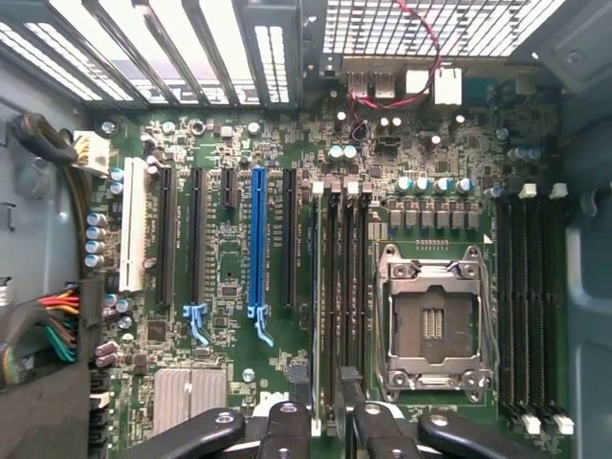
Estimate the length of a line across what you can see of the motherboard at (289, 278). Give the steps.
Real size: about 30.7 cm
Opposite edges: (105, 284), (562, 270)
Size in the image = sqrt((562 - 105)^2 + (284 - 270)^2) = 457 px
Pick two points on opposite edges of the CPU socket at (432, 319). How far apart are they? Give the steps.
Real size: about 8.4 cm
Opposite edges: (432, 259), (432, 389)
Size in the image = 389 - 259 = 130 px
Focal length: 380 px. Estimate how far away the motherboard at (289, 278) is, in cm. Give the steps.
Depth = focal length * real size / size in the image = 380 * 30.7 / 457 = 25.5 cm
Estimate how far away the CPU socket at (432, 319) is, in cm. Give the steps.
Depth = focal length * real size / size in the image = 380 * 8.4 / 130 = 24.6 cm
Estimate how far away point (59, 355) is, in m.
0.22
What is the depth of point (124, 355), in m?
0.25
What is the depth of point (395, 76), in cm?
24.5
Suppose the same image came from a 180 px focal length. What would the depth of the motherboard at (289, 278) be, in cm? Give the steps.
Depth = focal length * real size / size in the image = 180 * 30.7 / 457 = 12.1 cm
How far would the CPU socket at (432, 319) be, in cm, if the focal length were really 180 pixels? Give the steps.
Depth = focal length * real size / size in the image = 180 * 8.4 / 130 = 11.6 cm
